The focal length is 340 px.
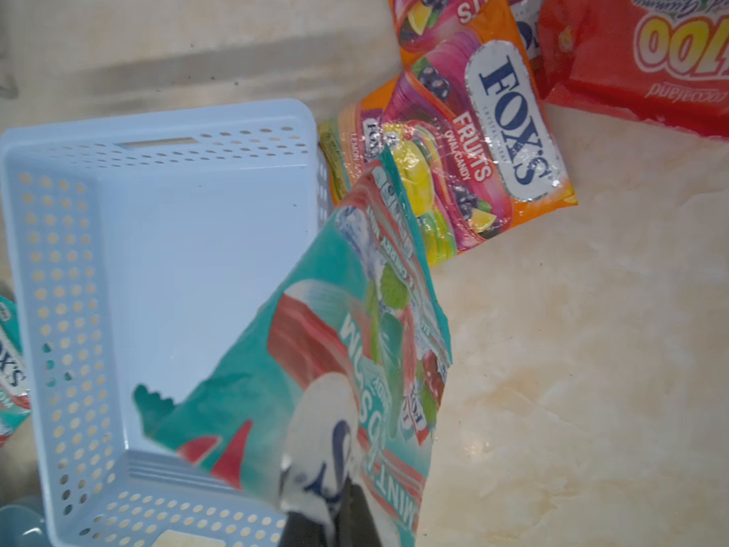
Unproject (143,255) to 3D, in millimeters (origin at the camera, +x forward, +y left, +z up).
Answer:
(311, 216, 16)

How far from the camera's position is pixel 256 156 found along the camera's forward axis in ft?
0.888

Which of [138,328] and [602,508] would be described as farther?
[138,328]

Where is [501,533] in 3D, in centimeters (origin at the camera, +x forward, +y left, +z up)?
(30.0, -12.0, -21.5)

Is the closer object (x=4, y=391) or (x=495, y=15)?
(x=495, y=15)

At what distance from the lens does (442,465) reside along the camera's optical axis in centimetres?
30.1

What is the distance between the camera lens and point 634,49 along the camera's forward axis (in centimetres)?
20.8

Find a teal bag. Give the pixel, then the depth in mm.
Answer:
(323,343), 86 mm

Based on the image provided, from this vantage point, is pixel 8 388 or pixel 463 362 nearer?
pixel 463 362

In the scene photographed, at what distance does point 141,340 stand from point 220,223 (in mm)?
145

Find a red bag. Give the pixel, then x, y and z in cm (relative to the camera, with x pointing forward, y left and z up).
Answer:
[669,56], at (20.7, -15.9, 10.6)

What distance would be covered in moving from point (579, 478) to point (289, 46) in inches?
15.98

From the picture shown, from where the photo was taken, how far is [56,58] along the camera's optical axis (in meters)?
0.313

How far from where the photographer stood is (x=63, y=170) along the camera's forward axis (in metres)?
0.276

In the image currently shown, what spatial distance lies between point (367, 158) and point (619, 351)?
235 millimetres

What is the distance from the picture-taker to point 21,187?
0.245 meters

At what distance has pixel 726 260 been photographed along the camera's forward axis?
0.867 feet

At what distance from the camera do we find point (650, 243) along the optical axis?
268 millimetres

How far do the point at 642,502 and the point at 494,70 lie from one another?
0.325 m
